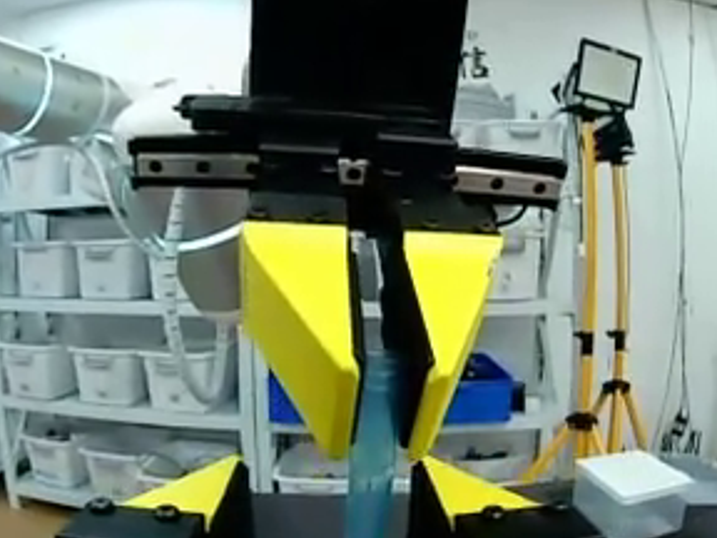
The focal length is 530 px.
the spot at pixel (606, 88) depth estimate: 158.7 centimeters.
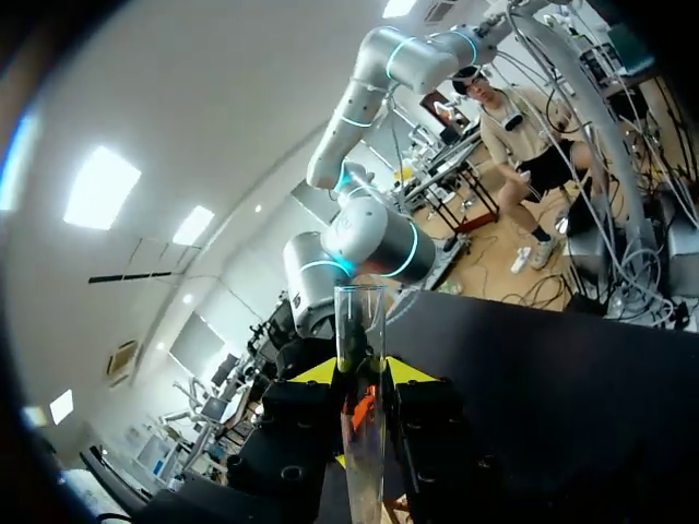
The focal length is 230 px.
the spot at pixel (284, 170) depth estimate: 371.1 centimeters.
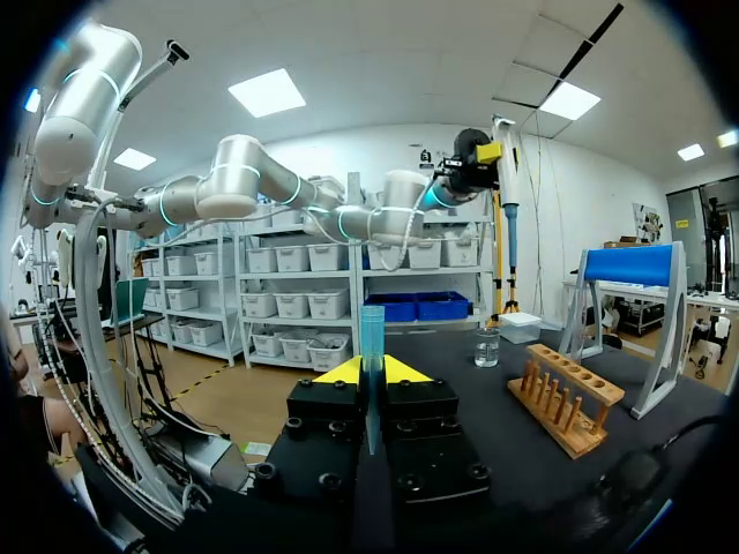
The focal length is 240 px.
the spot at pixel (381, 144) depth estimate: 249.0 centimeters.
